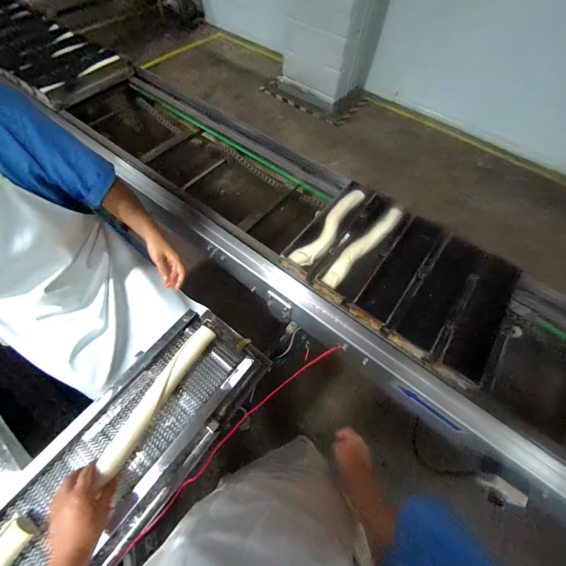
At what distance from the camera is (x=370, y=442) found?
118.9 centimetres

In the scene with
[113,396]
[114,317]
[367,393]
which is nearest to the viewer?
[113,396]

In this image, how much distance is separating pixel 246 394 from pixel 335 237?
1.705ft

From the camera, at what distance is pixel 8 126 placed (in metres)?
0.515

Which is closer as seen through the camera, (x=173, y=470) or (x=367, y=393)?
(x=173, y=470)

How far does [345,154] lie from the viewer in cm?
235.1

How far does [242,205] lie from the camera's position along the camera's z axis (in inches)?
46.12

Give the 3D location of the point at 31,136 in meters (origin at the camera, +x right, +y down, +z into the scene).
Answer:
(-0.537, -0.313, 0.555)

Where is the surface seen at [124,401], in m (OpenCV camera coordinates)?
(-0.368, 0.275, 0.603)

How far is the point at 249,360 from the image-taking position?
0.651 m

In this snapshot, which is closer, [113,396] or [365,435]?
[113,396]

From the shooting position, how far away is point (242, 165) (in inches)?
42.85

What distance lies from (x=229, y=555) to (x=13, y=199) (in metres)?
0.719

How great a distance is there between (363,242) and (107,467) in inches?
30.60

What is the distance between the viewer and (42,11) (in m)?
1.326

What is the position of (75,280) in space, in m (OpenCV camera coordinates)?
(-0.562, -0.007, 0.704)

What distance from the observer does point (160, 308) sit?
85.4 cm

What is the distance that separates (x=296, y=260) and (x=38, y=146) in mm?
628

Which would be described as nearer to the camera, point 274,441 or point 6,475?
point 6,475

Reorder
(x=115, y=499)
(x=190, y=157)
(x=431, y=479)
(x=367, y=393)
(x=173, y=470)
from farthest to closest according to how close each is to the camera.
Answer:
(x=367, y=393) → (x=190, y=157) → (x=431, y=479) → (x=173, y=470) → (x=115, y=499)

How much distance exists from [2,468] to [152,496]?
31.8 centimetres

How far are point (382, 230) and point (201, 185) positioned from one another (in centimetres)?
75.3

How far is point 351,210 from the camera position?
0.784 m
